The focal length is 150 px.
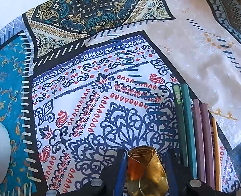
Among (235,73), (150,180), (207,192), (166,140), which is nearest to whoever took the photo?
(207,192)

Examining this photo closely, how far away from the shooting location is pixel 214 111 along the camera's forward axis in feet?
0.437

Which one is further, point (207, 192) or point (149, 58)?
point (149, 58)

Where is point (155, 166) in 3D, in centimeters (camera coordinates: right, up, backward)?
(2.4, -4.7, -9.6)

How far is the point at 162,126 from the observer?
5.31 inches

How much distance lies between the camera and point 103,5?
0.229 metres

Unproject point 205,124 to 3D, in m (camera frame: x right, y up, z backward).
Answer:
(0.076, -0.023, -0.121)

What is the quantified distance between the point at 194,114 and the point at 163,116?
30mm

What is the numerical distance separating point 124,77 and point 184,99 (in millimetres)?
69

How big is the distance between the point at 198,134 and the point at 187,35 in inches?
6.26

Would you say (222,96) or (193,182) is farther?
(222,96)

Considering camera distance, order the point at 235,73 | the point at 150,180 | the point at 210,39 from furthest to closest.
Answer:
the point at 210,39 > the point at 235,73 > the point at 150,180

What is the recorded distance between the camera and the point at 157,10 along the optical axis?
24.3cm

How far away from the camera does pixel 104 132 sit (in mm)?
139

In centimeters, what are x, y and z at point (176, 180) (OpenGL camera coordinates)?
(3.0, -4.6, -7.3)

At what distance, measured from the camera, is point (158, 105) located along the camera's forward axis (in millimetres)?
147

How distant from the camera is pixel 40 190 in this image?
113 mm

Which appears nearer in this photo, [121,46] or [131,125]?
[131,125]

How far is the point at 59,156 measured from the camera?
13.0 cm

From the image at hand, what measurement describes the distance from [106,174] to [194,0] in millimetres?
330

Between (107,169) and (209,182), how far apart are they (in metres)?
0.084

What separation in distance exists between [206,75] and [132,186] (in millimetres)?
146

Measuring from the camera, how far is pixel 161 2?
242 millimetres
